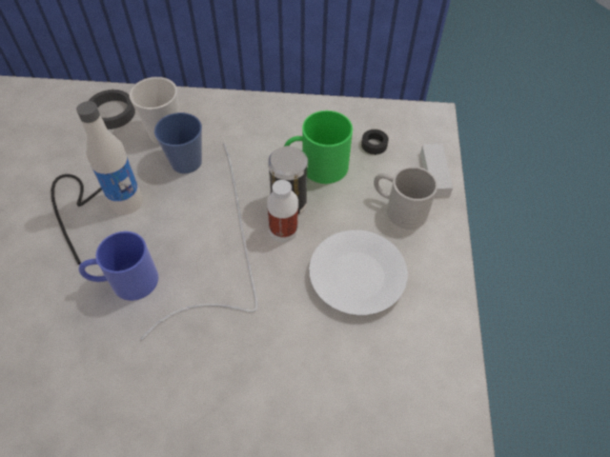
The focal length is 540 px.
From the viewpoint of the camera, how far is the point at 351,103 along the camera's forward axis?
116.3cm

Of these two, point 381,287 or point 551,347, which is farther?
point 551,347

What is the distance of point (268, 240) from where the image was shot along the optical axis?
95.9 cm

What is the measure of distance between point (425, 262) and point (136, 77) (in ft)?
3.66

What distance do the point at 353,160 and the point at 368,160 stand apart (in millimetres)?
30

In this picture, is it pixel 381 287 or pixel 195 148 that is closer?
pixel 381 287

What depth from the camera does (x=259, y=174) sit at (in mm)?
1046

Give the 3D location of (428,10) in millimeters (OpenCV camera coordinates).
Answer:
(312, -550, 1370)

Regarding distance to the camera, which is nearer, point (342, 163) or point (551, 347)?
point (342, 163)

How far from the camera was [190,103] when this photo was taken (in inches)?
45.63

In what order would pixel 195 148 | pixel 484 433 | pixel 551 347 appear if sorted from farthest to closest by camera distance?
pixel 551 347, pixel 195 148, pixel 484 433

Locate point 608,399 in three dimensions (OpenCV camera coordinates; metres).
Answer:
(0.934, 0.526, 1.668)

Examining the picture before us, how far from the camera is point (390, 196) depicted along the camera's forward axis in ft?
3.14

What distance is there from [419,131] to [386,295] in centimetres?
39.9

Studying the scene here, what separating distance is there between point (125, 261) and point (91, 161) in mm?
174

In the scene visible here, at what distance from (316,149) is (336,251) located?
0.18 m

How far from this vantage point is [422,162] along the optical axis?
3.487 feet

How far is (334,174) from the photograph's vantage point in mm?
1015

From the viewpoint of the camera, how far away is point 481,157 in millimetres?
2240

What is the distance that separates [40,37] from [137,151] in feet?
2.39

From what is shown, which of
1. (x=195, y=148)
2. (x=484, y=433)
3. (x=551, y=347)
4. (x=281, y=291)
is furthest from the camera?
(x=551, y=347)

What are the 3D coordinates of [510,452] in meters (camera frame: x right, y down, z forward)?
(0.597, 0.652, 1.577)

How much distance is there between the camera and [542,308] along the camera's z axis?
1844 mm
